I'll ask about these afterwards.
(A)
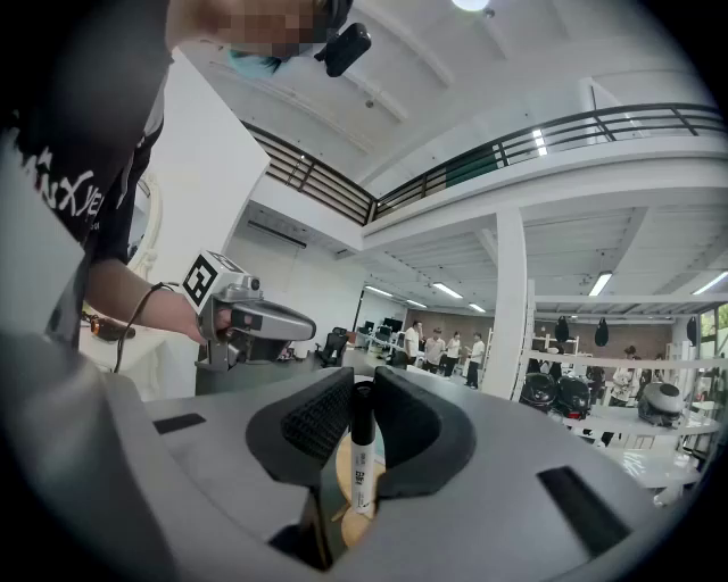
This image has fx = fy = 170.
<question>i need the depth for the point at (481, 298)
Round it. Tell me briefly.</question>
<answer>501 centimeters, roughly.</answer>
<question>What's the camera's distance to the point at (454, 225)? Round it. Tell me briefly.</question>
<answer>Depth: 178 centimeters.</answer>
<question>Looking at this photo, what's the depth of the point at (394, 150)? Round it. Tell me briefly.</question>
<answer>350 centimeters, roughly.</answer>
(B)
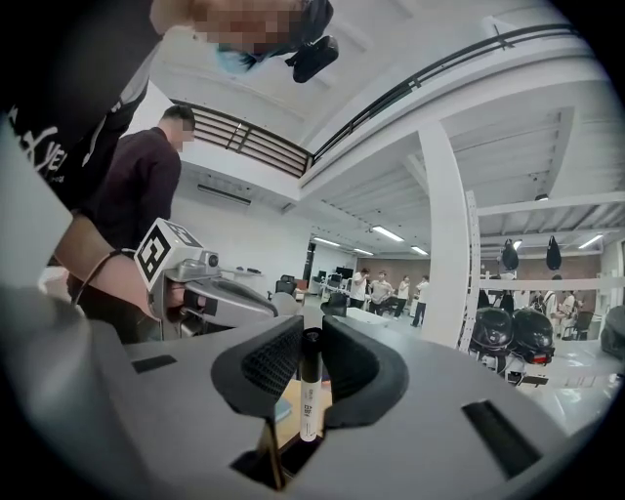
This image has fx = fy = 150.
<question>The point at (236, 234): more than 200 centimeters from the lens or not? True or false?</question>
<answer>True.</answer>
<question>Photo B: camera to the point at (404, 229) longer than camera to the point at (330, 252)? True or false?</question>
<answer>False.</answer>
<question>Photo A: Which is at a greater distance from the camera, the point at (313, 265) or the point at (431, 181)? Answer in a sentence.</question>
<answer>I'd go with the point at (313, 265).</answer>
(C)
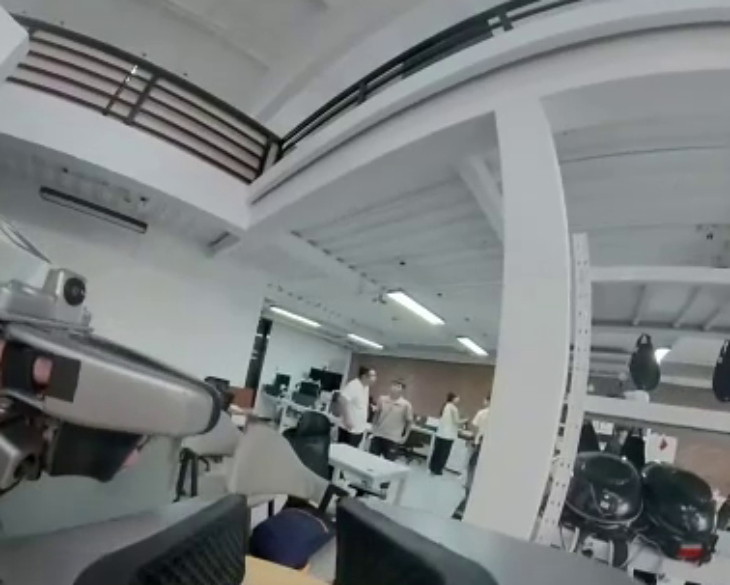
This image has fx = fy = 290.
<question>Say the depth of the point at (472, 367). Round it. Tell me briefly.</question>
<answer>Approximately 532 centimeters.</answer>
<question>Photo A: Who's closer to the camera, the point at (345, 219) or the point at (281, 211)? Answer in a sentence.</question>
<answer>The nearer one is the point at (281, 211).</answer>
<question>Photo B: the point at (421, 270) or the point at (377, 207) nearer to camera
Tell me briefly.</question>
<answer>The point at (377, 207), it seems.</answer>
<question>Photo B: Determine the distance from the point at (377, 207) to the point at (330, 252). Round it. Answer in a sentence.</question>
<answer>It comes to 269 centimeters.</answer>
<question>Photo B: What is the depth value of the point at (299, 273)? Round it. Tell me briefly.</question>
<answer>Looks like 443 centimeters.</answer>
